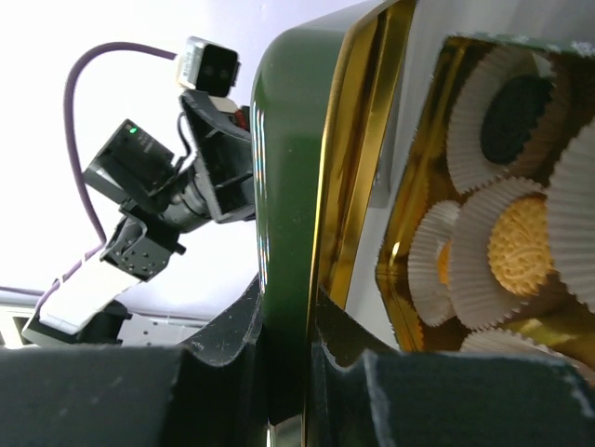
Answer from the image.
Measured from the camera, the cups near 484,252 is 20.0 cm away.
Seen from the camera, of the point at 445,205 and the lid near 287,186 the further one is the point at 445,205.
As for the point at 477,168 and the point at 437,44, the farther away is the point at 437,44.
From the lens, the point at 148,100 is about 68.0 cm away.
